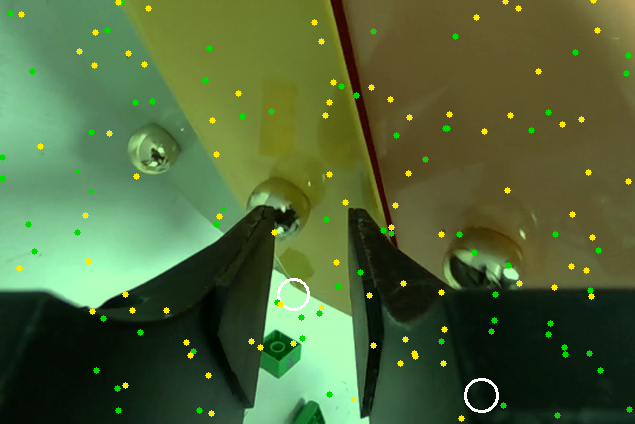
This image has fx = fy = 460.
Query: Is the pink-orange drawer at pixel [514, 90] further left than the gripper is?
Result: no
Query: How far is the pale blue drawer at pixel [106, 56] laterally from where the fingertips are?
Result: 8.3 cm to the left
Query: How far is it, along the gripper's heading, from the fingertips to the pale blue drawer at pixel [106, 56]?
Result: ~6.7 cm
